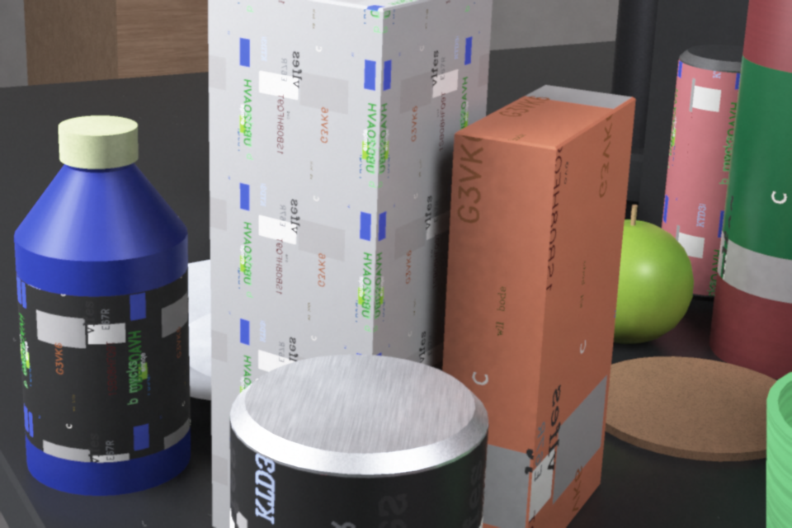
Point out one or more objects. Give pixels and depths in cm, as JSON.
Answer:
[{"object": "bottle", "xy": [103, 320], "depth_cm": 56.2}, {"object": "box", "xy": [539, 292], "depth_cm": 50.1}]

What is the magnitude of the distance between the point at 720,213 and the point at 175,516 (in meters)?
0.362

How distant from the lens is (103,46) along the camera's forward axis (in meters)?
1.945

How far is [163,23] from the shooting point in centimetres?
191.0

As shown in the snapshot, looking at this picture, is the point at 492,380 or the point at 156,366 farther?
the point at 156,366

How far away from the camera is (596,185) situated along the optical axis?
1.736 feet

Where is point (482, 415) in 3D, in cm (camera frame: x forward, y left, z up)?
(42.1, -2.5, -4.3)

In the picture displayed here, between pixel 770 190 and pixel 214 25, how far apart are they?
310mm

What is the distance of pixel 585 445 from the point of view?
22.80 inches

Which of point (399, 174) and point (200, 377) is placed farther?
point (200, 377)

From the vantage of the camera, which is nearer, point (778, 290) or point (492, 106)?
point (778, 290)

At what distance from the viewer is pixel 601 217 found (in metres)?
0.543

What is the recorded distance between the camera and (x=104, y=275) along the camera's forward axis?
0.556 m

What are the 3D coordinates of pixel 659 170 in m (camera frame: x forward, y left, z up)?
(0.909, -0.162, 0.058)

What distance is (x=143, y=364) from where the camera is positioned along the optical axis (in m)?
0.575

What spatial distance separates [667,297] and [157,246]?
0.903ft

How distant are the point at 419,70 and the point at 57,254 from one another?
163 millimetres

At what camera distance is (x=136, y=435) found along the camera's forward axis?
583 mm
